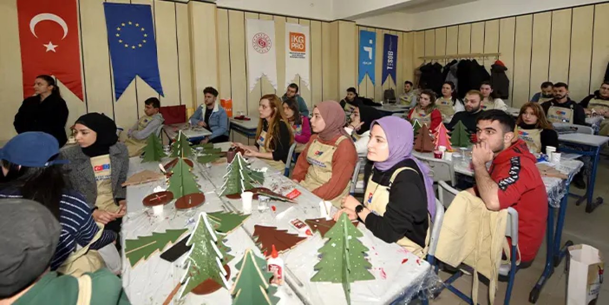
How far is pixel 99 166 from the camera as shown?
273 cm

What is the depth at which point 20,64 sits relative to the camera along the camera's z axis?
17.0 feet

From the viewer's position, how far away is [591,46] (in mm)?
6918

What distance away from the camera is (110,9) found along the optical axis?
225 inches

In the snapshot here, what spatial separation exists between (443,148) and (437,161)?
51 cm

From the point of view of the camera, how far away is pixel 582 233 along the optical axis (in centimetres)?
356

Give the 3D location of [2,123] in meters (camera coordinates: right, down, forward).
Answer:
(-4.54, -0.43, 5.18)

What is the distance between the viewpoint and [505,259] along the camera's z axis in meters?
2.14

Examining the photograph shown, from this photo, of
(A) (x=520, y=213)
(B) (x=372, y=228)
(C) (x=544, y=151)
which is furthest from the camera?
(C) (x=544, y=151)

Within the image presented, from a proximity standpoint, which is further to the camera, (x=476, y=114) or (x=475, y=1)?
(x=475, y=1)

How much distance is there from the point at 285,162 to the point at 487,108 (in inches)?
183

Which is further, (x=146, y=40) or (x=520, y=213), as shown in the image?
(x=146, y=40)

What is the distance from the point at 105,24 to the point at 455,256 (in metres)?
6.28

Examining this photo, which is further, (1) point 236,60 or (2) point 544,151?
(1) point 236,60

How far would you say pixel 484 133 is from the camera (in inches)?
96.3

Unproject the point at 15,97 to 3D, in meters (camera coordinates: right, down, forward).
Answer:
(-4.36, -0.82, 5.20)

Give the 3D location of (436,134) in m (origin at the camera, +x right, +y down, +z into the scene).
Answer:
(1.47, -0.20, 3.85)

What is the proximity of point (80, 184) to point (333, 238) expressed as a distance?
85.4 inches

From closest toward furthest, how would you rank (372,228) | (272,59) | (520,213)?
(372,228) < (520,213) < (272,59)

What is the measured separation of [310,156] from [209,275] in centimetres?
171

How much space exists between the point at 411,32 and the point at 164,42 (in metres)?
6.95

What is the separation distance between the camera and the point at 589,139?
4.04 metres

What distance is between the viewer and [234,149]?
345 cm
